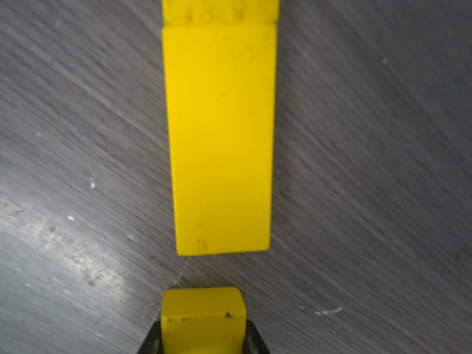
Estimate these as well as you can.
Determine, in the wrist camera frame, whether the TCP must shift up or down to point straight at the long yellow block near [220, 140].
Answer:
Up
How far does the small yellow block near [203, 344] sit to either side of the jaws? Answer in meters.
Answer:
Left: 0.002 meters
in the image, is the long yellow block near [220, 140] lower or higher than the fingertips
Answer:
Higher
